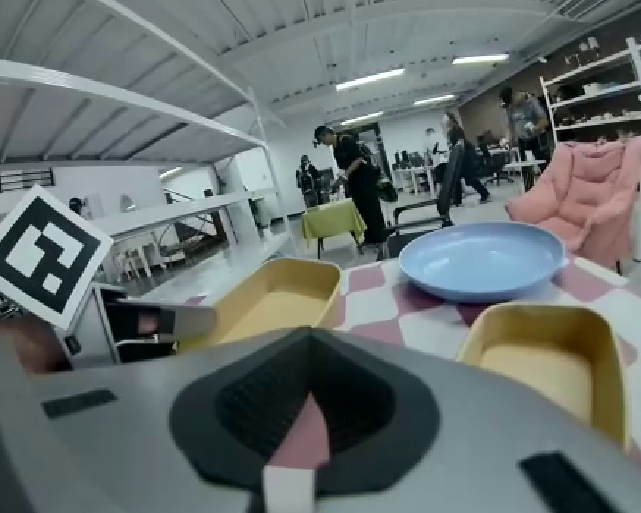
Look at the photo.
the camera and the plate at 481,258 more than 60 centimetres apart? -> No
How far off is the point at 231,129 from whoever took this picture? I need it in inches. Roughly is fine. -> 46
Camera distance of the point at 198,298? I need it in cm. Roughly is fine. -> 53
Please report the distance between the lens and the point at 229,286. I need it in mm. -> 929
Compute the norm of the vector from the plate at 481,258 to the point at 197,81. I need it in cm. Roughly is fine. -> 170
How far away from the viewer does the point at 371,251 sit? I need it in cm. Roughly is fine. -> 265
